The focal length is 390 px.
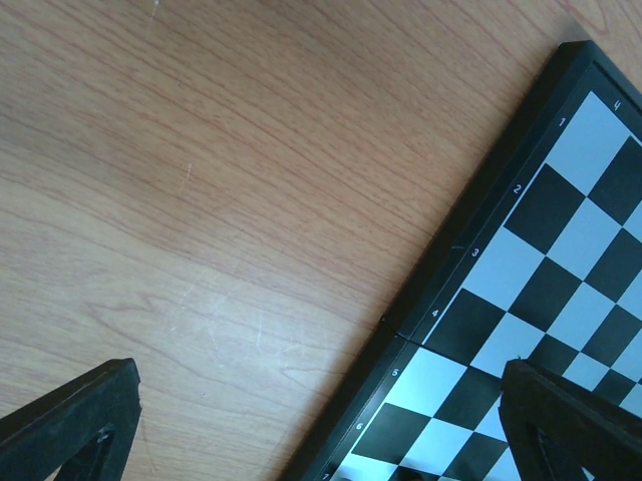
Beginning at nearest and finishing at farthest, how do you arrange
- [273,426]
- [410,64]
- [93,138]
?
1. [93,138]
2. [410,64]
3. [273,426]

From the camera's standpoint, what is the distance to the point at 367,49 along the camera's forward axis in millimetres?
145

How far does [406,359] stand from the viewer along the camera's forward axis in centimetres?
17.9

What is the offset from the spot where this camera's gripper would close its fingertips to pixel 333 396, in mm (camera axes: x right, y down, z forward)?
(7, 42, 100)

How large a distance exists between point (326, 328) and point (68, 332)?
0.105m

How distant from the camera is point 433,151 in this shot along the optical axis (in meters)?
0.167

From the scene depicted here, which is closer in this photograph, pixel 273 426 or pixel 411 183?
pixel 411 183

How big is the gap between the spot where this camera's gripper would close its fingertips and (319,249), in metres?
0.078

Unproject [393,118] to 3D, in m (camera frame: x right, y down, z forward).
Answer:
(0.031, -0.050, 0.157)

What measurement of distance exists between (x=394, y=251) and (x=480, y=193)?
0.145ft

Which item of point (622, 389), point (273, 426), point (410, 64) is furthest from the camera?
point (622, 389)

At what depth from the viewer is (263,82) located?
0.139 m

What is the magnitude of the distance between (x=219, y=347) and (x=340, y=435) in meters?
0.072

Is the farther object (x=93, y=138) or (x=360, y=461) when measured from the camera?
(x=360, y=461)

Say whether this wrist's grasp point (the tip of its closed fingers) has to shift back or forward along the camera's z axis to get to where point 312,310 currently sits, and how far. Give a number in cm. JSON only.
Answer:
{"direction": "forward", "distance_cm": 8.0}

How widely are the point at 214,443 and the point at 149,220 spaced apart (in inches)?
4.41

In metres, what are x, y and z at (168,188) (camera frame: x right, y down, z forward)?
(-0.054, -0.020, 0.142)

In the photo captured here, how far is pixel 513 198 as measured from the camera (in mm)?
166

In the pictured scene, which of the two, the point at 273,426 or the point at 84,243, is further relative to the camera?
the point at 273,426

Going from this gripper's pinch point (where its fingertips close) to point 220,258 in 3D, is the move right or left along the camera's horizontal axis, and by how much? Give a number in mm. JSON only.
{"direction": "left", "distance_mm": 39}

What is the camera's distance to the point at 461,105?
0.536 feet

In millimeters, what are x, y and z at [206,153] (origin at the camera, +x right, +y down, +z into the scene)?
(-40, -32, 142)

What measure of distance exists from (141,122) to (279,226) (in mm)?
62

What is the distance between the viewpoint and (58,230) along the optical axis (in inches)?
5.37

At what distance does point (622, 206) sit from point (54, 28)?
0.240m

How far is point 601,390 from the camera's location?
0.749 ft

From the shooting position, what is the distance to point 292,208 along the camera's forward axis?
0.158 meters
